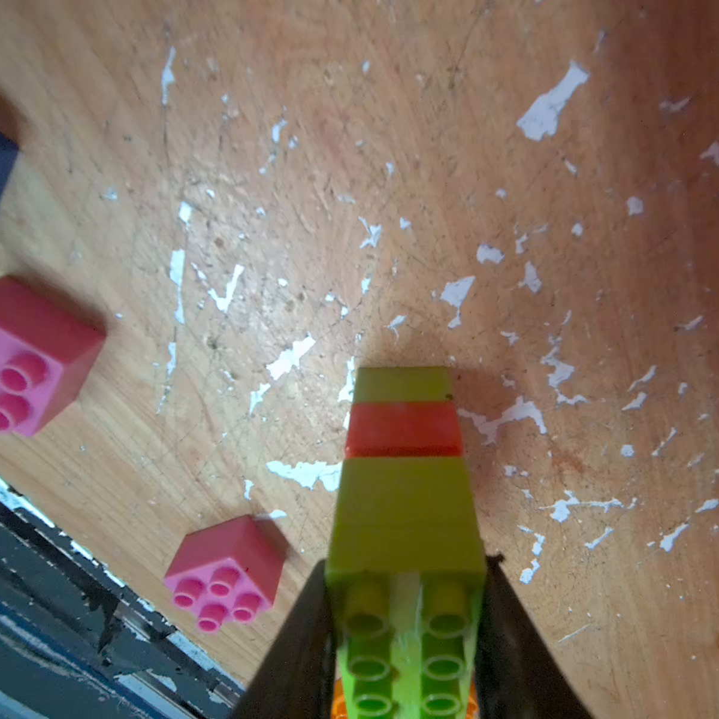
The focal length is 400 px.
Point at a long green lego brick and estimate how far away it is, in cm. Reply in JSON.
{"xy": [380, 383], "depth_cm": 13.1}
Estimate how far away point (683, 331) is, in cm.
13.7
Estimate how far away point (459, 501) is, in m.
0.091
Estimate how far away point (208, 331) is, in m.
0.132
